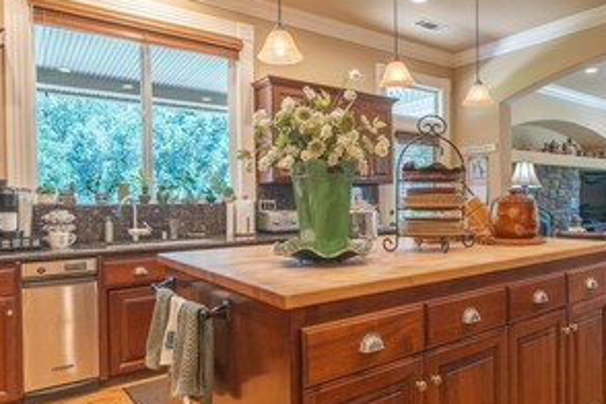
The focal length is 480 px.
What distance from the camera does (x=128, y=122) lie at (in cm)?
405

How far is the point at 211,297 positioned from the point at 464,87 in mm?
4813

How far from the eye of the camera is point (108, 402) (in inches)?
125

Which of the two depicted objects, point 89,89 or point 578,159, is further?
point 578,159

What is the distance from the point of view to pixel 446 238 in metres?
1.90

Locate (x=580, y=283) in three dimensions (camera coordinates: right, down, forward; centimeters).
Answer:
(128, 37, 202)

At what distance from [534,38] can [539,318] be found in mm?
3900

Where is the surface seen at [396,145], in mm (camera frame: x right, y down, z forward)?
(1137, -655, 5401)

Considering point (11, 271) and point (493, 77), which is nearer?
point (11, 271)

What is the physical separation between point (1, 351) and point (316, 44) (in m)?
3.47

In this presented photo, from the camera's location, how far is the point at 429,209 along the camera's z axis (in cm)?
190

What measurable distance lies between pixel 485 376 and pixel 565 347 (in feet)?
1.92

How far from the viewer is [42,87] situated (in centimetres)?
375

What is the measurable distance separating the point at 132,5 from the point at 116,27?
22 centimetres

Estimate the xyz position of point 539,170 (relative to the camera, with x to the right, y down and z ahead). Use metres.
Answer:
(3.87, -0.52, 7.21)

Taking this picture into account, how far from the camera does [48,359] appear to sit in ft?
10.4

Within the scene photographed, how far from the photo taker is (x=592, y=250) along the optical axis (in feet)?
6.70

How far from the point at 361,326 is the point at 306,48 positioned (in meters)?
3.82

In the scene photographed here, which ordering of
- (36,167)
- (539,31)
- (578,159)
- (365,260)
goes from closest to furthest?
(365,260) → (36,167) → (539,31) → (578,159)

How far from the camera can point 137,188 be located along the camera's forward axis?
4051 mm

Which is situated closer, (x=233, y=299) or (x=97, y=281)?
(x=233, y=299)

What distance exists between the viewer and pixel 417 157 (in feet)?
18.2

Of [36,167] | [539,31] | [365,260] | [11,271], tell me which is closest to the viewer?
[365,260]
